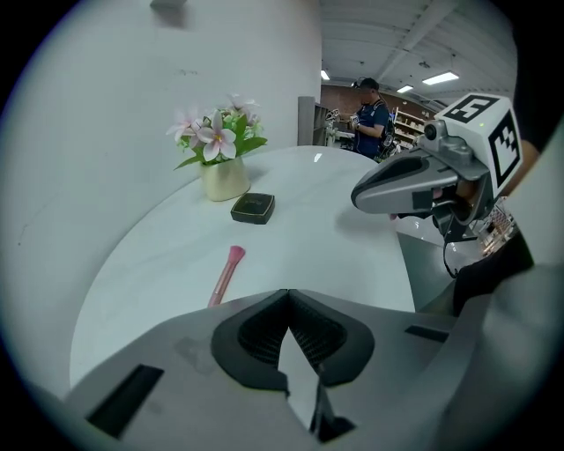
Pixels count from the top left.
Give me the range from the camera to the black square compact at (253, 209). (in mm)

209 millimeters

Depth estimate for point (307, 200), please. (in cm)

25.6 centimeters

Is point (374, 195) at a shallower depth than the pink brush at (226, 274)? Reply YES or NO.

YES

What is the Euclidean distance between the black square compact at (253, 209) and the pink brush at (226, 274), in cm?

10.6 centimeters

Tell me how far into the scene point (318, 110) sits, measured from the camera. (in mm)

1023 millimeters

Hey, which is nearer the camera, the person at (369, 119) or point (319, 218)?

point (319, 218)

